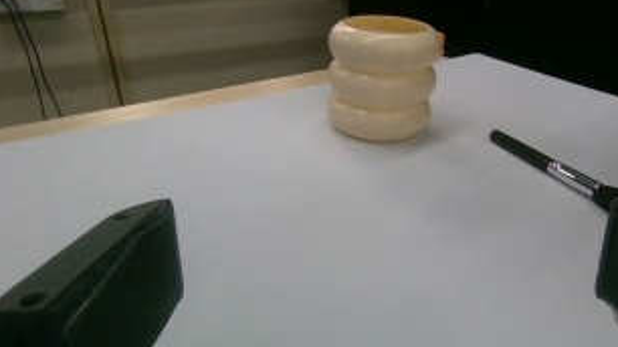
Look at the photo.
Which edge of the image, left or right, should be trimmed inward to remove the thin brush at (602, 192) while keeping the cup at (386, 49)? Right.
If a gradient fades the image to black at its bottom edge, which of the thin brush at (602, 192) or the cup at (386, 49) would be dimmed more? The thin brush.
As the camera sees it, on which side, right or left, is the thin brush at (602, 192) free to be touched without a sideways swipe also catching the cup at (386, 49)? Right.
